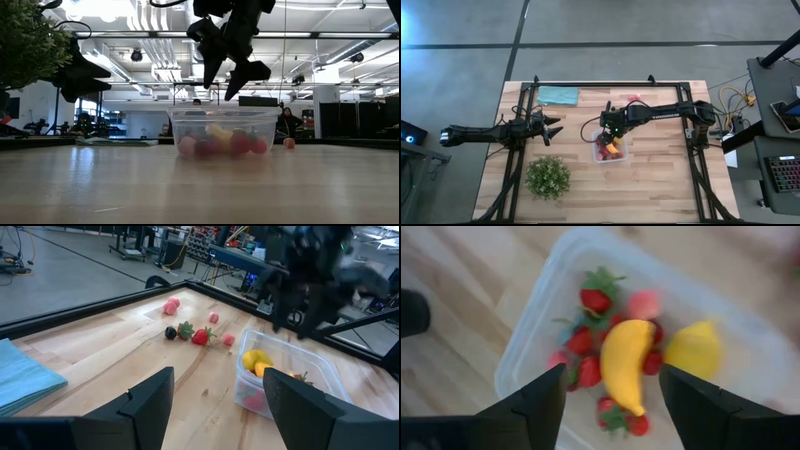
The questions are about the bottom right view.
What's the straight-line gap from fingertip to the yellow lemon at pixel (694, 350) in centimeters? Just the number.
Answer:
10
you're the gripper. is the yellow banana at pixel (624, 362) less than 4 centimetres from your fingertips?
Answer:
No.
